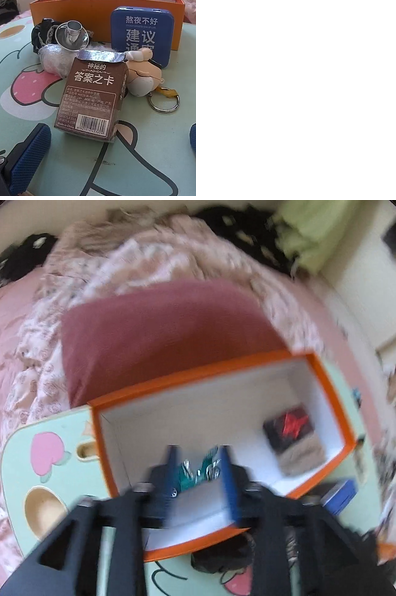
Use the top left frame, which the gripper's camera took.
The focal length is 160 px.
- distance camera to the figure keychain @ (x=144, y=75): 0.137 metres.
- the brown carton @ (x=94, y=99) or the blue tin @ (x=142, y=35) in front: The brown carton.
- the brown carton @ (x=94, y=99) physical width: 0.045 metres.
